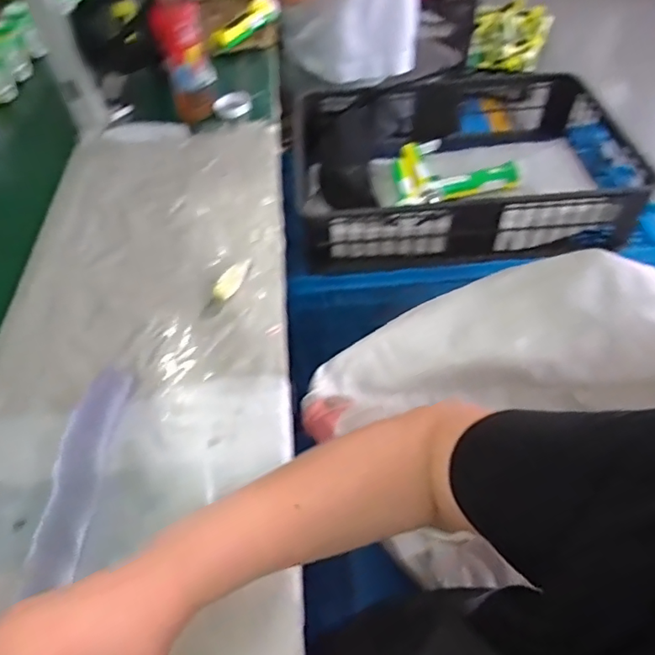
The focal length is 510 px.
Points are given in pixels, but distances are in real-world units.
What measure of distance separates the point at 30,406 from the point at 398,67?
1233mm

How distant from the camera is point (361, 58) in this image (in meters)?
1.292

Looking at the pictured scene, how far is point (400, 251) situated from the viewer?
34.78 inches

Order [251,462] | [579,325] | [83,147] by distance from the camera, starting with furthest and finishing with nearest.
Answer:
1. [83,147]
2. [579,325]
3. [251,462]

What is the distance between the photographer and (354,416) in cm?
60.8

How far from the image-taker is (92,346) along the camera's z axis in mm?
585

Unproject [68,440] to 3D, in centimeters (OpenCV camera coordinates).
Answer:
(-24.9, 10.8, 49.0)

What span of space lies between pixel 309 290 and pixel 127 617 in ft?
2.287

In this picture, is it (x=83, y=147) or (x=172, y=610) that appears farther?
(x=83, y=147)

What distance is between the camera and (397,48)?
130.7 centimetres

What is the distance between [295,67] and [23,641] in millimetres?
1307

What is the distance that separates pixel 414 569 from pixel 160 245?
545mm

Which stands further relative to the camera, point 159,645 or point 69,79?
point 69,79

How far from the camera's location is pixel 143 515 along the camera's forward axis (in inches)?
18.21

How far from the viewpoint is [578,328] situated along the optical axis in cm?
67.2

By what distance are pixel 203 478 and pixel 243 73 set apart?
2.595ft

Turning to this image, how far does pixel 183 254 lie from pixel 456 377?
40.1 centimetres

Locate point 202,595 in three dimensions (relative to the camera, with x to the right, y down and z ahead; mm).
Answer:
(-67, 142, 276)

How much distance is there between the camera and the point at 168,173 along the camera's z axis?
77.3 cm

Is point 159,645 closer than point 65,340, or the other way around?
point 159,645

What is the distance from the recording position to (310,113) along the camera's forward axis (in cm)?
114.2

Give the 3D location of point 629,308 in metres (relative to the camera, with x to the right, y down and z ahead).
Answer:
(0.377, -0.025, 0.650)

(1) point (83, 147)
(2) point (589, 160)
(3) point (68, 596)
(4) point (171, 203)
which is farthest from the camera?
(2) point (589, 160)
